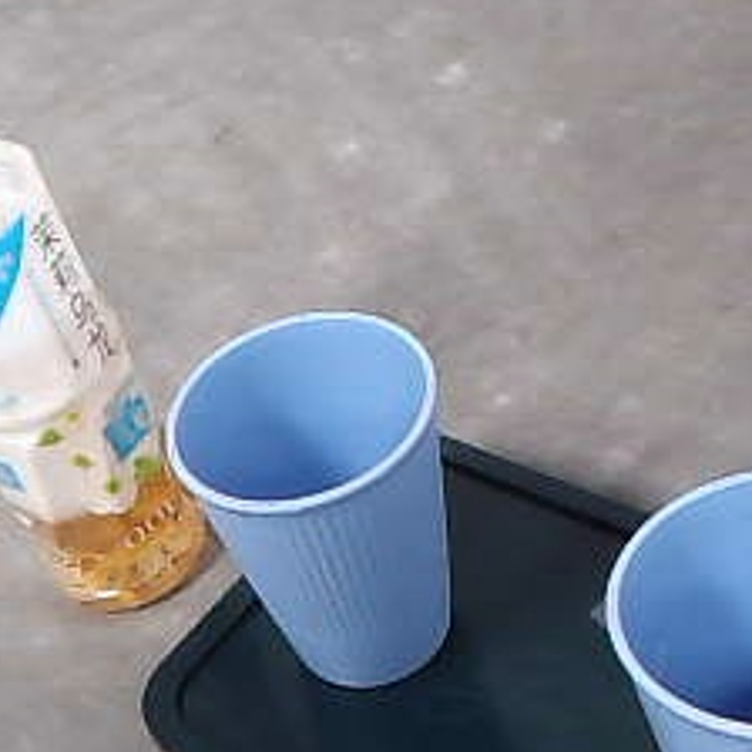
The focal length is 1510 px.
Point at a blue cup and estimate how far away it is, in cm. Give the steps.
Position in the image: (310, 414)
Endpoints: (295, 318), (320, 676)
Size in the image = √((320 − 295)² + (676 − 318)²) = 359 px
Physical size ≈ 11.7 cm
Depth = focal length × physical size / size in the image = 1510 × 11.7 / 359 = 49.2 cm
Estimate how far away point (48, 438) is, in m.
0.492
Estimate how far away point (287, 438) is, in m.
0.486
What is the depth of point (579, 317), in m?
0.596
